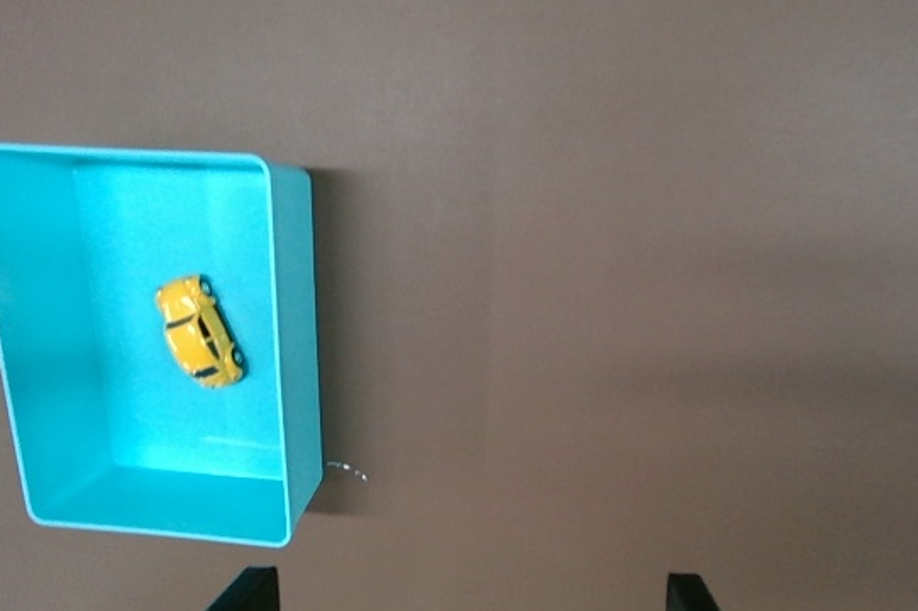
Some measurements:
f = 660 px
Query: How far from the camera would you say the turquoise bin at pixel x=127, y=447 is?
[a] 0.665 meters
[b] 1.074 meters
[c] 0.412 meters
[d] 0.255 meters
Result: a
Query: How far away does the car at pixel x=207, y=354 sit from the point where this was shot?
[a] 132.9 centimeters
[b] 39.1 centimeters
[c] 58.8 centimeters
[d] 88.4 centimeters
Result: c
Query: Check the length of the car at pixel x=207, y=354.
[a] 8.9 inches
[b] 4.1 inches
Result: b
